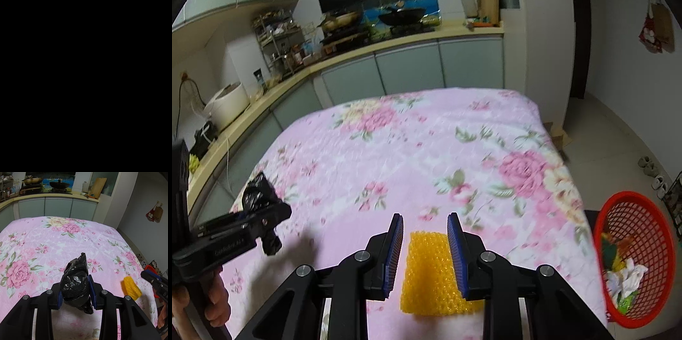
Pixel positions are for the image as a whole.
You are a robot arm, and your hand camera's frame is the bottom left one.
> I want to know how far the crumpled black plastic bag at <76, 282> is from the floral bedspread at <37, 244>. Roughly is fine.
The distance is about 0.21 metres.
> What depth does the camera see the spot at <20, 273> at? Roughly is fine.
Roughly 0.15 metres from the viewpoint.
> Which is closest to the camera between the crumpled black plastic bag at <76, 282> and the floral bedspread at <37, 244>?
The crumpled black plastic bag sits closer.
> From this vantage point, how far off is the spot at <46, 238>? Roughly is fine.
Estimated at 0.25 metres.
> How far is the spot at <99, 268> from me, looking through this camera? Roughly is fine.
Close to 0.23 metres.
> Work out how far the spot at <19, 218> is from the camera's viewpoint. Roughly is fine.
Somewhere near 0.71 metres.
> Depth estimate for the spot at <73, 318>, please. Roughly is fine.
I'd say 0.12 metres.
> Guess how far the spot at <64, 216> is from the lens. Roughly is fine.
Looks like 1.01 metres.
